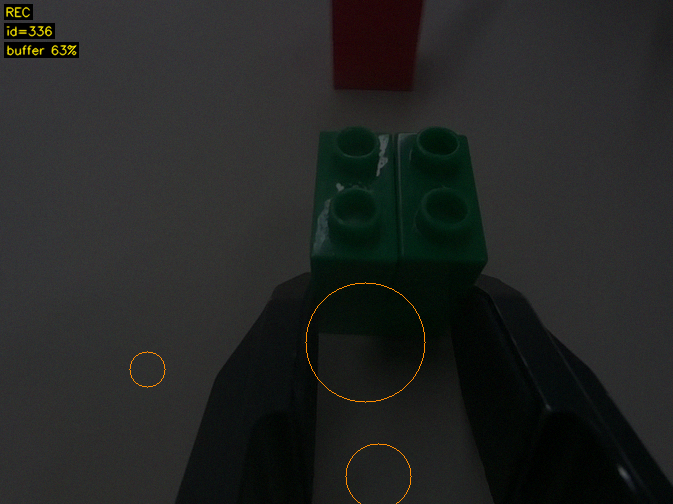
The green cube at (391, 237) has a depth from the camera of 79 mm.
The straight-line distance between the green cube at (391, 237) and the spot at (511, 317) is 26 mm.
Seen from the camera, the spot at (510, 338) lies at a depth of 69 mm.
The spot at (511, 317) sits 74 mm from the camera.
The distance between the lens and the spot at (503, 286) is 85 mm.
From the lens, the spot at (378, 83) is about 164 mm away.
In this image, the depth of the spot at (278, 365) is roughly 63 mm.
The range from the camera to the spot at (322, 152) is 92 mm.
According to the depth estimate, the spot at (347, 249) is 78 mm from the camera.
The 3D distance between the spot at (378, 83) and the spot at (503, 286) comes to 110 mm.
